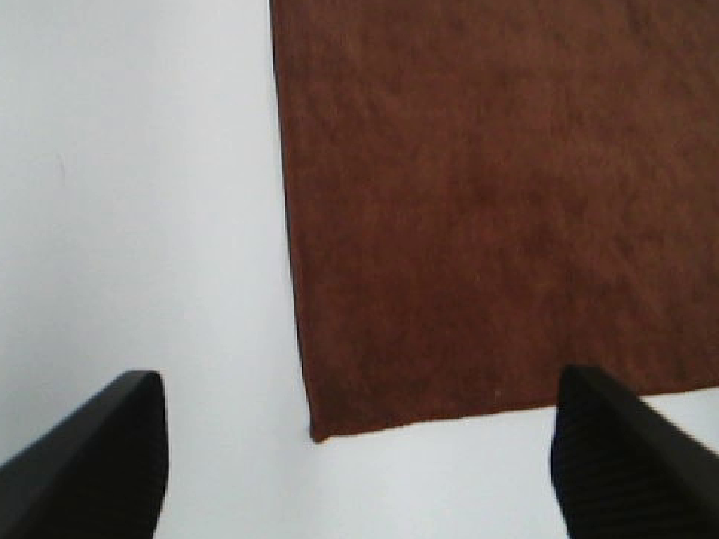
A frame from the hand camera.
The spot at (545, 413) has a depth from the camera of 0.36 m.
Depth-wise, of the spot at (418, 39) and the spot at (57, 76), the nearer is the spot at (57, 76).
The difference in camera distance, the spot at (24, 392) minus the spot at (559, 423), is 0.14 m.
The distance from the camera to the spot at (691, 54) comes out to 0.45 m.
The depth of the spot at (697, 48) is 0.46 m.
